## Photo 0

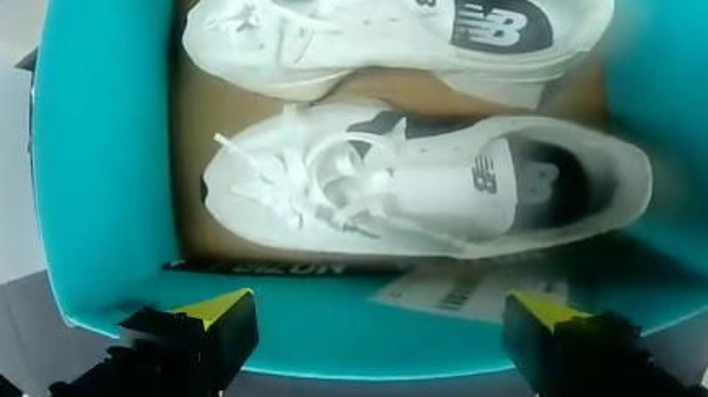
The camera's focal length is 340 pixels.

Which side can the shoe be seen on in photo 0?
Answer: Right
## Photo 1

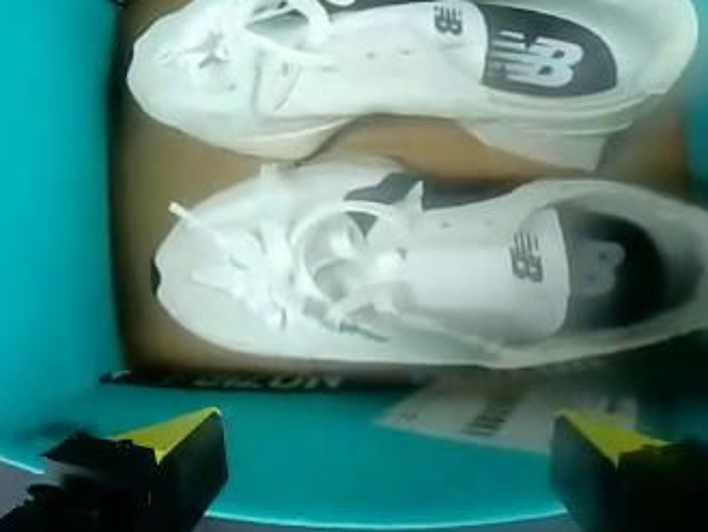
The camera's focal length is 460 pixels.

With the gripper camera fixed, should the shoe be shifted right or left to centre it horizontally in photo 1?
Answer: Left
